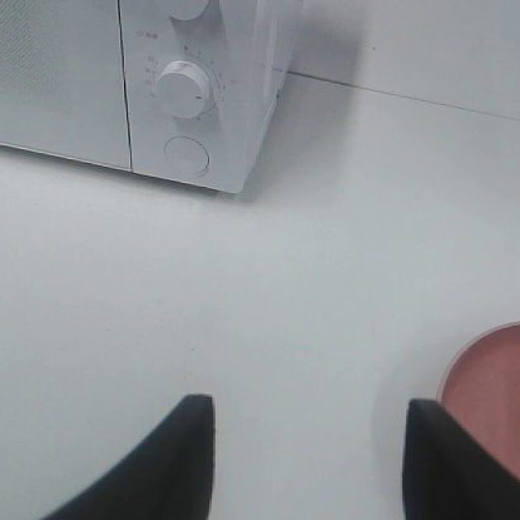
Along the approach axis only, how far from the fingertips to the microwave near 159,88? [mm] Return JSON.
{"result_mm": 357}
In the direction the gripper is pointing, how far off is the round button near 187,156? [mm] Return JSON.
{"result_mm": 401}
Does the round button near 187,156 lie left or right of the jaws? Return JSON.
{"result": "left"}
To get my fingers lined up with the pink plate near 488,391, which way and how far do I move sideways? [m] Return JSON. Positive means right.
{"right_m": 0.123}
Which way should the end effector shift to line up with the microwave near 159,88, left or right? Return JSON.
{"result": "left"}
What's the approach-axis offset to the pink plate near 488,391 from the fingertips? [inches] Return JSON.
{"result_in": 10.5}
